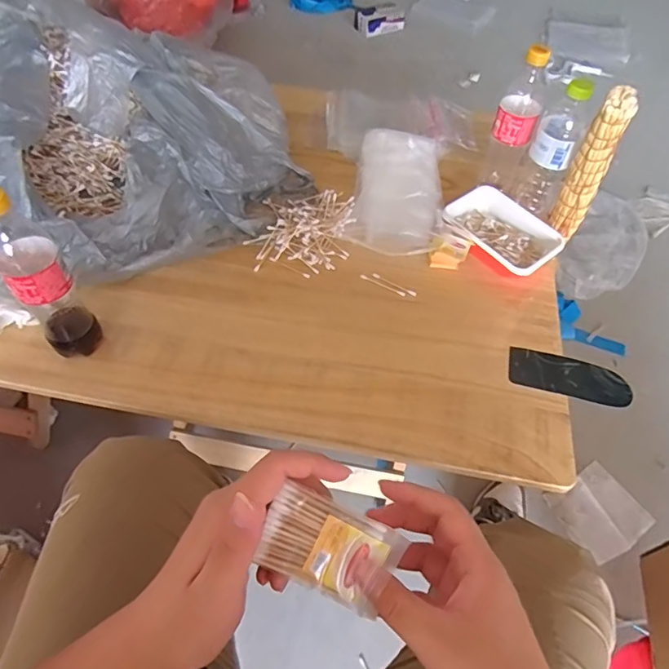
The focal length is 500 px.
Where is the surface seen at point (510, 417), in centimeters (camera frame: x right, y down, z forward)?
(22.3, 10.5, 63.8)

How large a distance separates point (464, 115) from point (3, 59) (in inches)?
36.39

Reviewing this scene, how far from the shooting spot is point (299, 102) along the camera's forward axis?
1.078 metres

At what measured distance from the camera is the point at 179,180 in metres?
0.758

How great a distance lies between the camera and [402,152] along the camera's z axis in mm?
890

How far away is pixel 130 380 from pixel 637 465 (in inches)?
45.54

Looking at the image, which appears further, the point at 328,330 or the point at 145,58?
the point at 145,58

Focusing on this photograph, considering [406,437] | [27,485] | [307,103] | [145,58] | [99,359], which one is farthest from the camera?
[27,485]

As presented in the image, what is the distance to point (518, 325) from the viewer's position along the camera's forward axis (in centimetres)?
73.0

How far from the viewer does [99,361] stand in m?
0.687

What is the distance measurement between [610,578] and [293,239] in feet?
3.058

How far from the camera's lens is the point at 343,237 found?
0.803 metres

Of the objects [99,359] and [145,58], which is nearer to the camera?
[99,359]

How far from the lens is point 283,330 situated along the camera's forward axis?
703 mm

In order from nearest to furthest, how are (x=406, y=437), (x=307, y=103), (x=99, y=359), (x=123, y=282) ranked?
(x=406, y=437) → (x=99, y=359) → (x=123, y=282) → (x=307, y=103)

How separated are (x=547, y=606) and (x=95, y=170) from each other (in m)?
0.943

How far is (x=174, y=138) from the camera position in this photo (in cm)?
77.1

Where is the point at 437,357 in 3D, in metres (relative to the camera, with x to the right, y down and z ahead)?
(0.142, 0.032, 0.695)

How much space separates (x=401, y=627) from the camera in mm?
287

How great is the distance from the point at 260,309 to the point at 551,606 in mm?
495

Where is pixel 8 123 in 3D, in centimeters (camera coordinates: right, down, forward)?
(-57.4, -37.2, 88.8)

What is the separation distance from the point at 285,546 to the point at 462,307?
20.52 inches
